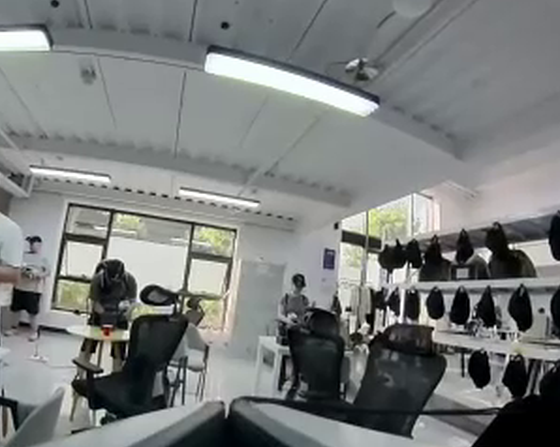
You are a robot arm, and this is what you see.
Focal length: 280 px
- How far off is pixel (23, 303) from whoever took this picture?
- 3085 mm
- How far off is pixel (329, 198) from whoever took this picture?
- 4315 mm
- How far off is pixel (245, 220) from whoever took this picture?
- 4872 mm
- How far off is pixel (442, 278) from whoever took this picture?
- 2282 mm
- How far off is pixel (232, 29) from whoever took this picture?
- 1746 mm
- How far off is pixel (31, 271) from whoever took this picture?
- 3134 mm
